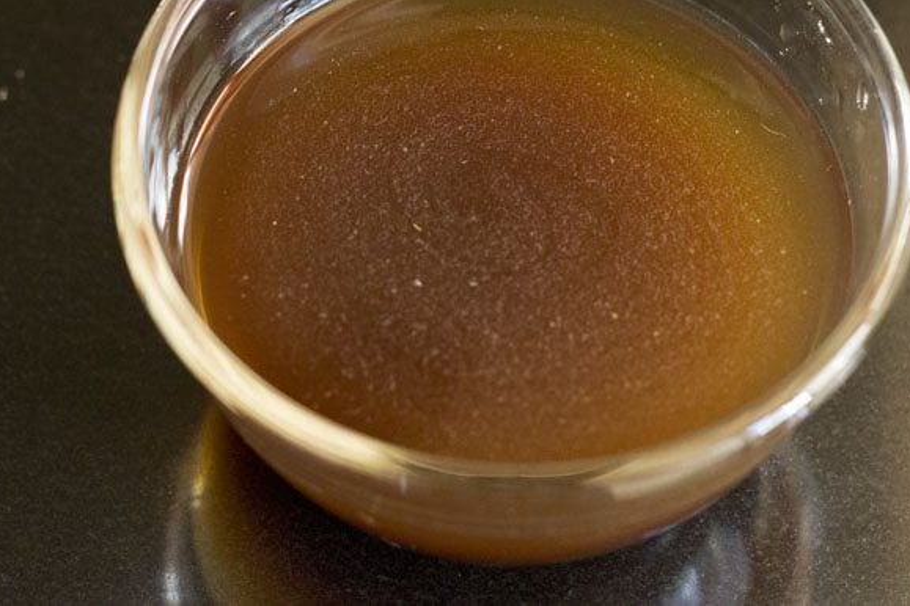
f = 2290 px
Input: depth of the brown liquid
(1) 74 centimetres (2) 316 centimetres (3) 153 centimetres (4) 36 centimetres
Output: 4
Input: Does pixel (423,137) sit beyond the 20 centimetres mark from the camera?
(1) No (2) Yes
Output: 2
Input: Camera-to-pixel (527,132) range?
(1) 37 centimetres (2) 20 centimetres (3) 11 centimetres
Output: 1
